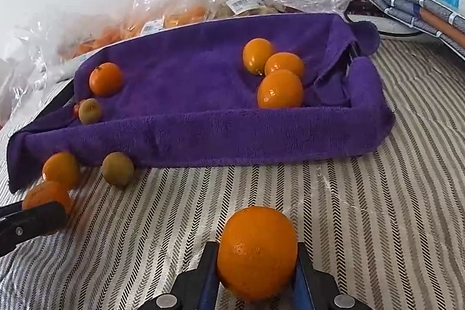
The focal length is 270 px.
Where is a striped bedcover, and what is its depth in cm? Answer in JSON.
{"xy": [461, 222], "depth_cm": 12.2}
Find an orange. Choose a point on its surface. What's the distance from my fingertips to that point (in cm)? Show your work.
Where the fingertips would meet: pixel (256, 255), depth ≈ 12.9 cm
Orange: pixel (255, 261), depth ≈ 9.6 cm
Forward = object depth - fingertip depth = 9.6 - 12.9 = -3.3 cm
Right of the fingertips ≈ -0.1 cm
Down from the fingertips ≈ -0.7 cm
Straight-line distance = sqrt(forward^2 + right^2 + down^2) = sqrt((-3.3)^2 + (-0.1)^2 + (-0.7)^2) = 3.4 cm
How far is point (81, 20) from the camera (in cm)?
36.6
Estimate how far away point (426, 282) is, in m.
0.107
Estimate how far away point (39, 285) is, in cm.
13.3
